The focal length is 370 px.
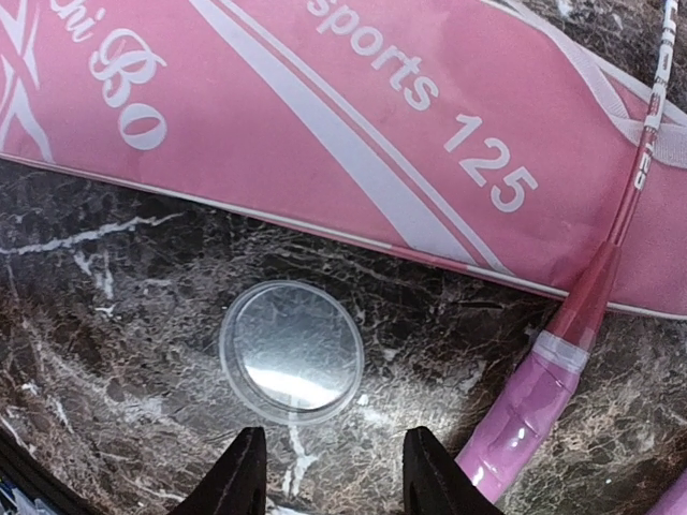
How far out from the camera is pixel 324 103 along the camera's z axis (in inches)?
5.72

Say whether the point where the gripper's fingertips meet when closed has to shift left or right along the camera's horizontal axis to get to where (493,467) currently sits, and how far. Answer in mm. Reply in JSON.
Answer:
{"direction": "right", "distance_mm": 61}

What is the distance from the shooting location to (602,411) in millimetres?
128

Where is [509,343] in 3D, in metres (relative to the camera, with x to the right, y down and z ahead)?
(0.073, 0.036, 0.139)

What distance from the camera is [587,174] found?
0.120 m

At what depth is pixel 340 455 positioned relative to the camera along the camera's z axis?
0.157 metres

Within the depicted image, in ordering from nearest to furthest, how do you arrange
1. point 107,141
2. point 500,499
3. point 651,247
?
point 651,247 < point 500,499 < point 107,141

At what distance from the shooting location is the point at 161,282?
17.7 cm

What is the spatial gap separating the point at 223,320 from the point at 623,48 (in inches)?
9.38

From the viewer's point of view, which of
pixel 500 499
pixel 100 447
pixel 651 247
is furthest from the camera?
pixel 100 447

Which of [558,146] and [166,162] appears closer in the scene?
[558,146]

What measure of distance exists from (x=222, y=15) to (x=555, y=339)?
0.675 ft

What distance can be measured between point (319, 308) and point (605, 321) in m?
0.128

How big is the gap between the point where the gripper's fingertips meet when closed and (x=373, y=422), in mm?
66

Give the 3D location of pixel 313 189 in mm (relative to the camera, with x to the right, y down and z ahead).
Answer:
(-8, -28, 149)

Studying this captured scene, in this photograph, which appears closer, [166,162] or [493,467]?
[493,467]

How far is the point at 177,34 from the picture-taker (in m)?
0.159

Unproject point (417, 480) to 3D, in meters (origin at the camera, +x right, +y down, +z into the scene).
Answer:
(0.022, 0.058, 0.083)

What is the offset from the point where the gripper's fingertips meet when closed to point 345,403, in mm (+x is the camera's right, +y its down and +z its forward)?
(5, 13, 62)

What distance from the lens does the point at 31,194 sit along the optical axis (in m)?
0.208

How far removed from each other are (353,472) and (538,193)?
0.487 ft

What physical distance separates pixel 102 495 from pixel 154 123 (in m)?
0.265

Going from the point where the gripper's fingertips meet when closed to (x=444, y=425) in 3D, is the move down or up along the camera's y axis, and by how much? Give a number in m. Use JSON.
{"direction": "down", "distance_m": 0.021}

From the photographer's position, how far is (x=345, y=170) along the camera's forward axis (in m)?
0.145

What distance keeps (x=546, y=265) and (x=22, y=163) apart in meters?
0.338

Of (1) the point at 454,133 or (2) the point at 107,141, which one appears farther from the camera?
(2) the point at 107,141

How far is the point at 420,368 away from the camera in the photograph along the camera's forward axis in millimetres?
148
